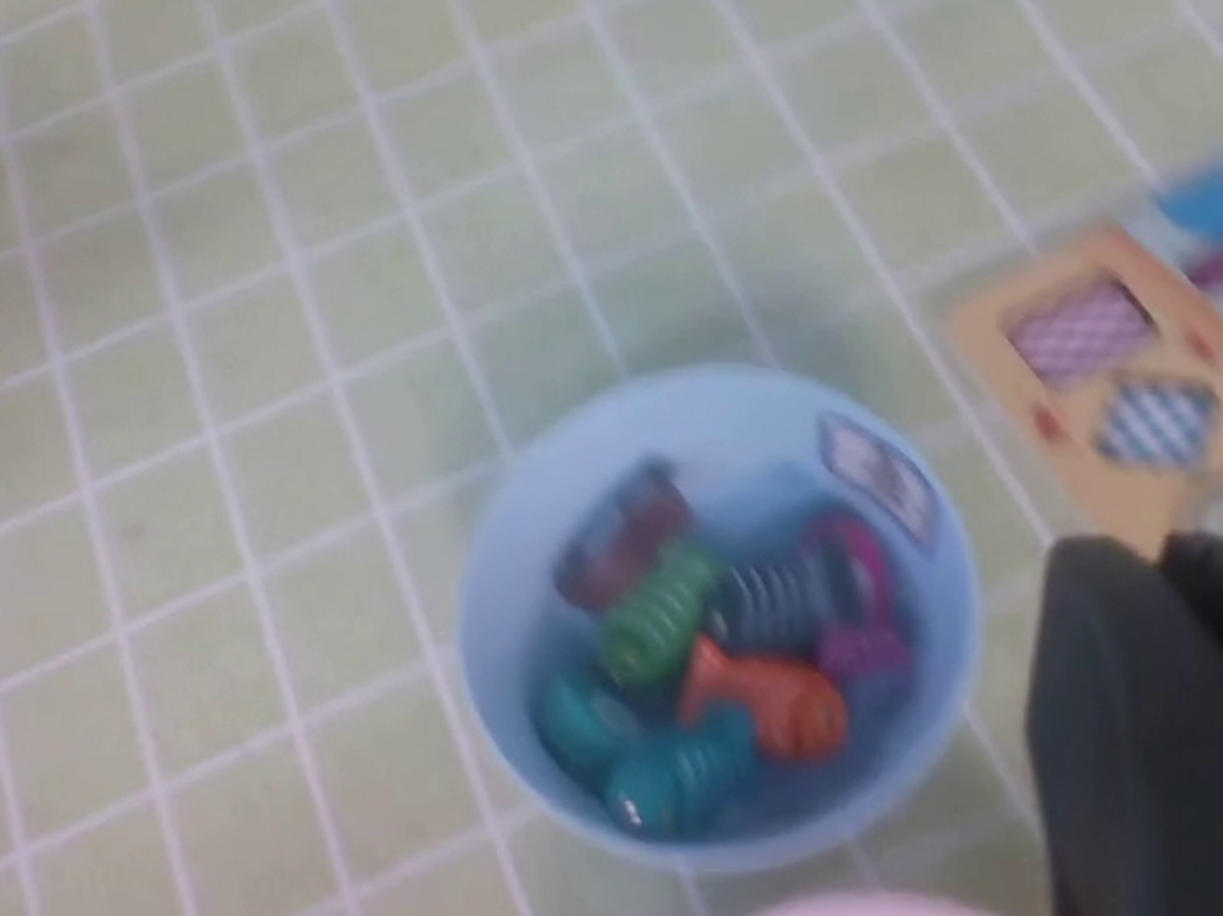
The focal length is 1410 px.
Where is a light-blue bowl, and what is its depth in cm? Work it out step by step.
Position in the image: (760, 441)
Edge pixels: (460, 619), (978, 619)
Span in pixels = 978 - 460 = 518 px
Real span ≈ 12.3 cm
Distance = focal length * real span / span in pixels = 1410 * 12.3 / 518 = 33.5 cm
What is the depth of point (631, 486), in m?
0.37
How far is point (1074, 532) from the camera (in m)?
0.37
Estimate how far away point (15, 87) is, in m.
0.53
